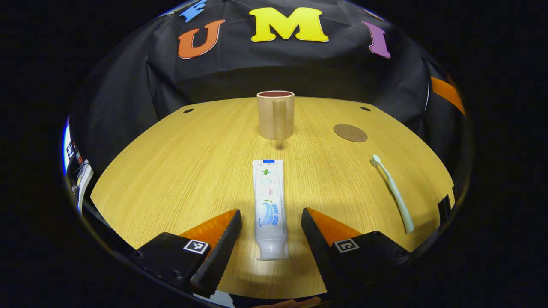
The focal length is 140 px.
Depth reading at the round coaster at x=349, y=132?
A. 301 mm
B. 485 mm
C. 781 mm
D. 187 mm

A

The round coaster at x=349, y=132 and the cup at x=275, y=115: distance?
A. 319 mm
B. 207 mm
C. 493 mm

B

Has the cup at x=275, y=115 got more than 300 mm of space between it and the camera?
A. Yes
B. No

B

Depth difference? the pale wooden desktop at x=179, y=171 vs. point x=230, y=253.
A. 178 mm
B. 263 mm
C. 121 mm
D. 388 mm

C

